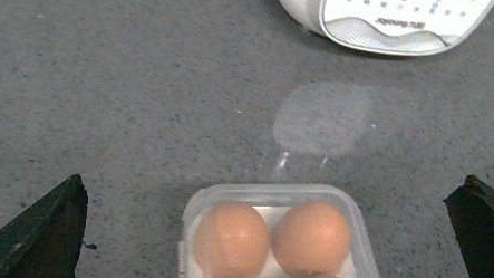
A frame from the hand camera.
Is the top egg at x=311, y=236 left or right of the robot hand? -> right
If we only count the gripper's forward direction, how far is the top egg at x=311, y=236 from the fingertips? -> around 0.092 m
Q: Based on the wrist camera image, which vertical direction must the end effector shift to point directly at the top egg at x=311, y=236? -> down
